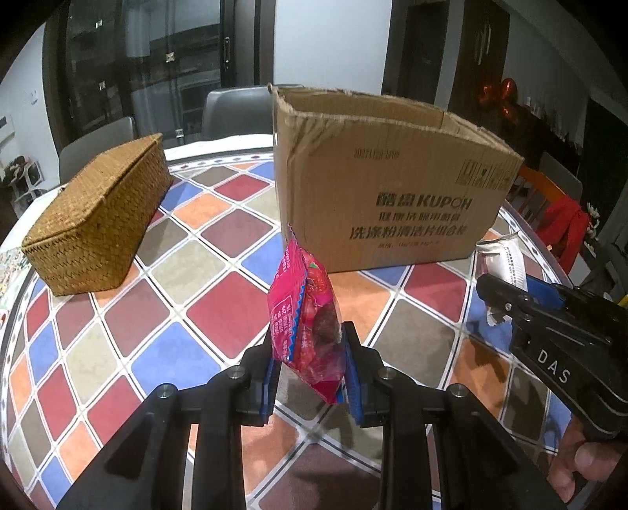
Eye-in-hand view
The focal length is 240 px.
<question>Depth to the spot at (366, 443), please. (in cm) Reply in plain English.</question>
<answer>I'd say 13.4 cm.</answer>
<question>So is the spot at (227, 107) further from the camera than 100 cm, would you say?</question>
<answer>No.</answer>
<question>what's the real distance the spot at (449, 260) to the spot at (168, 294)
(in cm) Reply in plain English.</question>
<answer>Estimated: 31.3 cm.</answer>
